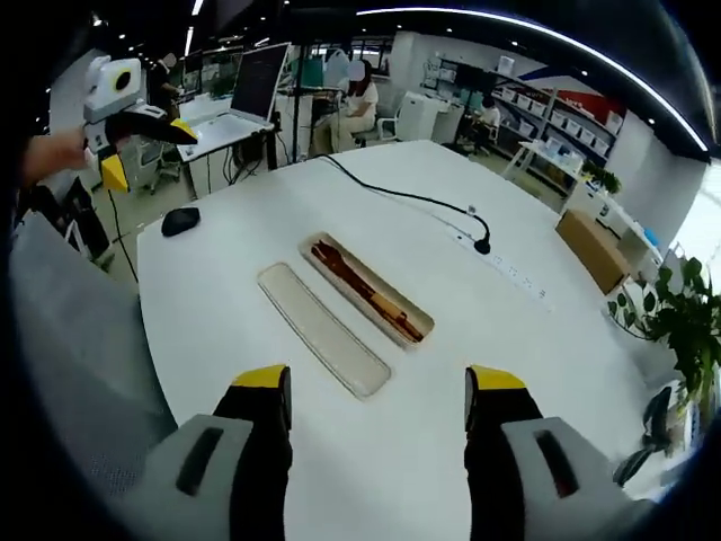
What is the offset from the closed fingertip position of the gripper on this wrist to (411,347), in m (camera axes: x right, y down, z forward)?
(0.041, 0.056, 0.171)

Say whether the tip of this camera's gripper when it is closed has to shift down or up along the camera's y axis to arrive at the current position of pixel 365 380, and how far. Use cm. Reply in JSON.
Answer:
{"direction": "down", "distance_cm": 8.4}

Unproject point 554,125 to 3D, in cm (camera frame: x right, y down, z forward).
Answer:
(394.6, -298.3, 334.6)

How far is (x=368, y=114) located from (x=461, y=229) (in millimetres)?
2063

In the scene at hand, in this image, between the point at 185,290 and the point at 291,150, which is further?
the point at 291,150

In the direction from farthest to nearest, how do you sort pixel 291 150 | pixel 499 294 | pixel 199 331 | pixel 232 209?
pixel 291 150, pixel 232 209, pixel 499 294, pixel 199 331

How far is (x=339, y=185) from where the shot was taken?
1.867 feet

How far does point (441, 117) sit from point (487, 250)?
159.45 inches

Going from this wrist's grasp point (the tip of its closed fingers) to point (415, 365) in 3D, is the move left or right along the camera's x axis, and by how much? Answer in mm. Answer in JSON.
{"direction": "right", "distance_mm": 43}

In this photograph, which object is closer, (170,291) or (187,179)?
(170,291)

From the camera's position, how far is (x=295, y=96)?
1482 mm

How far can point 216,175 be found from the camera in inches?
68.91

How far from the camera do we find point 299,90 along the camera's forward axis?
1.44 metres

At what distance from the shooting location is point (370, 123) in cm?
202.0

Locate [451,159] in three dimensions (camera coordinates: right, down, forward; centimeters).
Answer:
(32.3, -42.6, 87.4)

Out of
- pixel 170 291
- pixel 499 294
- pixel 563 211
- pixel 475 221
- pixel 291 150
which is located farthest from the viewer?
pixel 563 211

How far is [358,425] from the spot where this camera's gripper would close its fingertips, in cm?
15.7

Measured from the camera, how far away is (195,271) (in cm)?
32.5

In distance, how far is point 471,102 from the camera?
10.606ft

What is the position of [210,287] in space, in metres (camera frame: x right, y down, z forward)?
(-0.254, 0.038, 0.310)

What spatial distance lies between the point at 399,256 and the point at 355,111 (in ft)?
7.19

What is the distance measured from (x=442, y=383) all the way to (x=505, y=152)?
590.2 cm

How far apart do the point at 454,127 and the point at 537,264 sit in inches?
173.36

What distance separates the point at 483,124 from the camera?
3614 mm

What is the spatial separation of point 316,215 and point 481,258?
348 millimetres

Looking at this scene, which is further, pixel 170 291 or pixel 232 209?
pixel 232 209

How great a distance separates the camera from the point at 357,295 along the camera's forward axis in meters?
0.32
